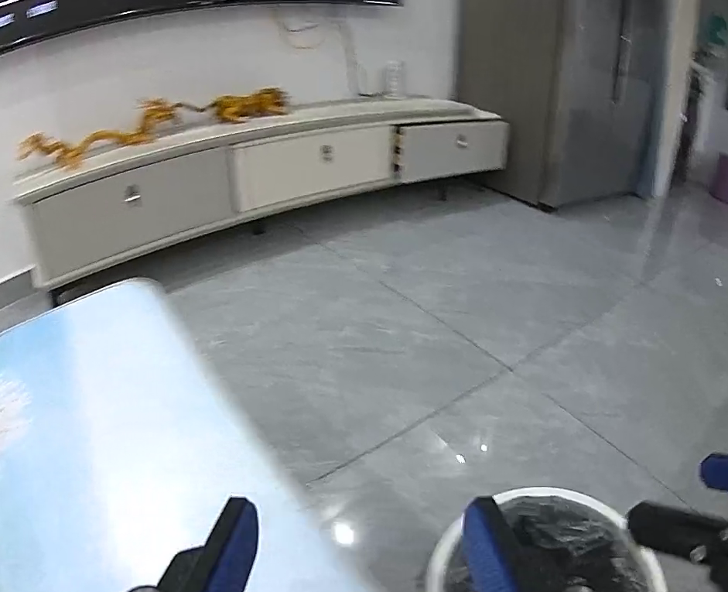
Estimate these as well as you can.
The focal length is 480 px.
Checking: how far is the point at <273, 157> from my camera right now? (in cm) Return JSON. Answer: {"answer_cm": 142.2}
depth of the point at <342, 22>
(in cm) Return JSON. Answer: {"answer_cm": 162.6}
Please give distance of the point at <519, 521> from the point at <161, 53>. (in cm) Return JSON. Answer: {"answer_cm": 156.4}
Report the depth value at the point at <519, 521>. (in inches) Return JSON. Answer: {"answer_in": 16.3}
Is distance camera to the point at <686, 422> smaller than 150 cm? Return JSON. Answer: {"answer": true}
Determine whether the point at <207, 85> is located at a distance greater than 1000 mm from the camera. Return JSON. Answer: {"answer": true}
